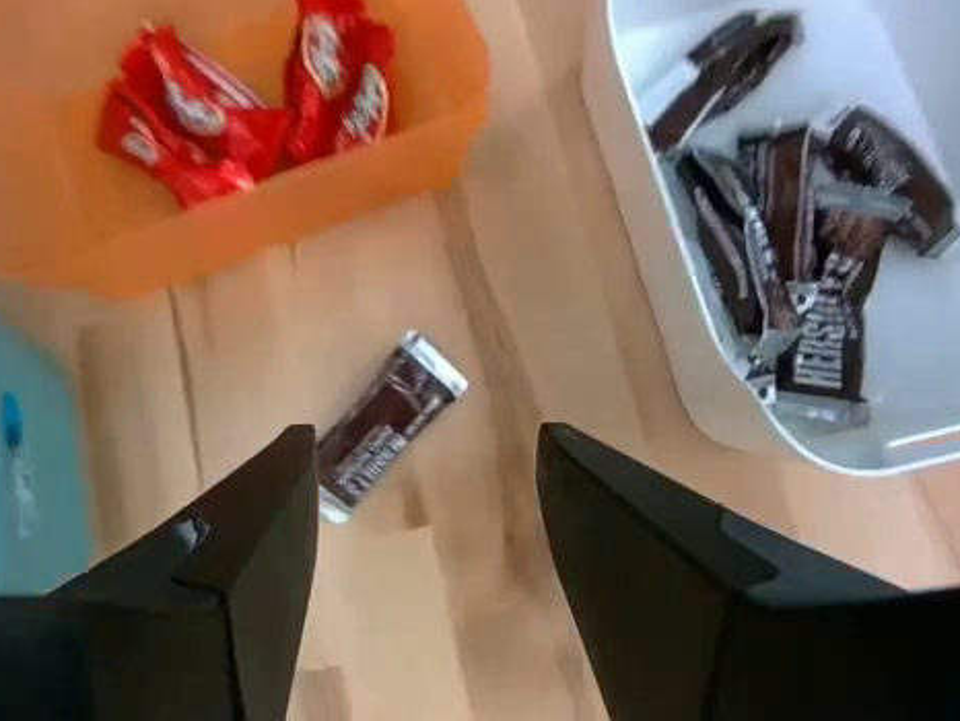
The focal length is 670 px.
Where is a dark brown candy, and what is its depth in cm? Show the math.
Pixel: (876, 157)
Opposite edges: (835, 115), (953, 242)
Apparent size = sqrt((953 - 835)^2 + (242 - 115)^2) = 173 px
Physical size: about 6.3 cm
Distance = focal length * physical size / apparent size = 670 * 6.3 / 173 = 24.4 cm
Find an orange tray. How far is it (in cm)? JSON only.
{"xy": [81, 223], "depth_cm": 29.2}
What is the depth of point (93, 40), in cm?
28.9
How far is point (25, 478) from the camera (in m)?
0.216
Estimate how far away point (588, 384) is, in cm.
26.0
